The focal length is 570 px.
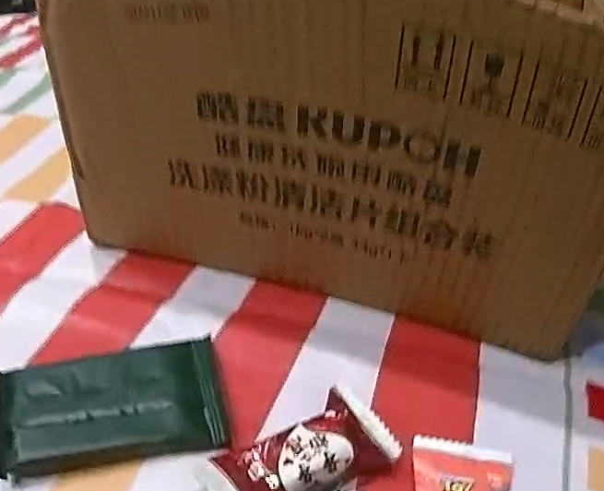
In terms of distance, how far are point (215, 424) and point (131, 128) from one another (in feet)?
0.395

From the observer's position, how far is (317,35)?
0.582 ft

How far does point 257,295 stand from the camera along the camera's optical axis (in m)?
0.250

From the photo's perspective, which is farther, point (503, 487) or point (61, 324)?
point (61, 324)

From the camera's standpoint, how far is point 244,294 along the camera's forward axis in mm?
250

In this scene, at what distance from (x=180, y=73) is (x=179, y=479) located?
0.474 ft

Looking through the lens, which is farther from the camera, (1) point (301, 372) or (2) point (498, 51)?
(1) point (301, 372)

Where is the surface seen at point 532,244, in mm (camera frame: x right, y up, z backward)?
(85, 5, -201)

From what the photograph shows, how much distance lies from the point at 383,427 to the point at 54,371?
12.3cm

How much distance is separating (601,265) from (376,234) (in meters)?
0.089

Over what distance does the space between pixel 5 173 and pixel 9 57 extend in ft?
0.928

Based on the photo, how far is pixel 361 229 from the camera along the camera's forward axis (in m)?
0.222

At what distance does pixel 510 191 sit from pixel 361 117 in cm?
5.6

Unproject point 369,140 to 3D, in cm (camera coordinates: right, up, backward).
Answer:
(2.4, 3.7, -19.7)

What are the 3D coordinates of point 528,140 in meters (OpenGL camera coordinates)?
(0.075, 0.039, -0.178)

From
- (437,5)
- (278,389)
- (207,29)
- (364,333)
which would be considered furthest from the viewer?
(364,333)

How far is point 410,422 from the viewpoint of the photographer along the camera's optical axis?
8.04 inches

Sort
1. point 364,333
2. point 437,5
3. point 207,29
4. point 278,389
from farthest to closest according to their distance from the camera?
point 364,333 > point 278,389 > point 207,29 > point 437,5

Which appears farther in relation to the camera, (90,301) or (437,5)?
(90,301)

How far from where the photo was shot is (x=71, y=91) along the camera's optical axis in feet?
0.700

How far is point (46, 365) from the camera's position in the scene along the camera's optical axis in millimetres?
198

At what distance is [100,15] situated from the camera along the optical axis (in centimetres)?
18.9

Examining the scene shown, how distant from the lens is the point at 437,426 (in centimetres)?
20.4
